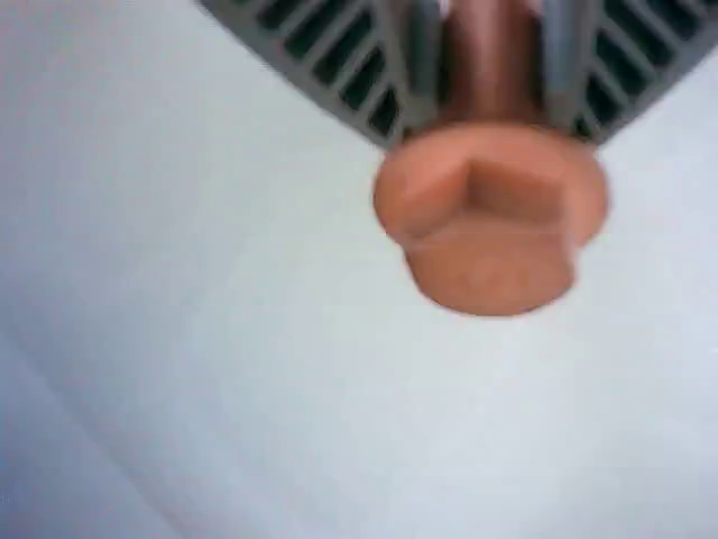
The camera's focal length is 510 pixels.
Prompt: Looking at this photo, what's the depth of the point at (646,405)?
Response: 21.6cm.

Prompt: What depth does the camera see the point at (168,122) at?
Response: 14.8cm.

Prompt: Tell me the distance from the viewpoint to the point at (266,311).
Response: 17.4cm.

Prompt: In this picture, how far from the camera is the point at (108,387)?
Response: 17.5cm.

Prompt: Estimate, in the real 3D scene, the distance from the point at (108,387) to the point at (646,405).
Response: 21.3cm.

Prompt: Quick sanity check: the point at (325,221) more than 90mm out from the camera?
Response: Yes.

